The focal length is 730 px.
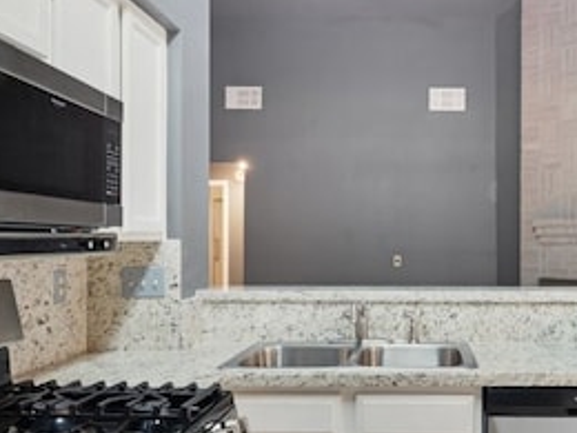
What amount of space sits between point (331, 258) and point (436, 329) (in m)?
4.31

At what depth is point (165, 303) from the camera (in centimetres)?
284

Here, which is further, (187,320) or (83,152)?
(187,320)

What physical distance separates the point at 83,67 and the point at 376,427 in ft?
4.42

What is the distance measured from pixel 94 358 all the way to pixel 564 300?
5.82 ft

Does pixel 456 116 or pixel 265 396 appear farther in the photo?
pixel 456 116

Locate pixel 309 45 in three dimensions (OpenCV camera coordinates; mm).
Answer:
(242, -1675, 7284)

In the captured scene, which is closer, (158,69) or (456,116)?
(158,69)

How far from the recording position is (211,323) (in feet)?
9.75

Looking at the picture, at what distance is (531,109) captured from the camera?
641 cm

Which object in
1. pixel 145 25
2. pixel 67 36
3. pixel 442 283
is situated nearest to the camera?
pixel 67 36

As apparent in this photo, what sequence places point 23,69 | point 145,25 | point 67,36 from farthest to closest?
point 145,25
point 67,36
point 23,69

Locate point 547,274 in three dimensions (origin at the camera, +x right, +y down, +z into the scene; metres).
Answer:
(2.28, 0.51, 6.14)

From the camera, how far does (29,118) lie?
5.32ft

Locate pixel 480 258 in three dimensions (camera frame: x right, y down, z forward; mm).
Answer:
(1880, 411, 6895)

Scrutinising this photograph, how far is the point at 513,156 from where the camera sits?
6.69 m

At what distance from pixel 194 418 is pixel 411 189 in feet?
18.3

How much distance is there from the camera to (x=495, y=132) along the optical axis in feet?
22.6

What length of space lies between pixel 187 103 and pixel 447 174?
4525 mm

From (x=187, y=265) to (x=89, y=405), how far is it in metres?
1.14

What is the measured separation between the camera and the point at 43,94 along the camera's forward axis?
1.68 meters

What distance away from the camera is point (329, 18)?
7216mm

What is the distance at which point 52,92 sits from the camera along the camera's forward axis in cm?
172
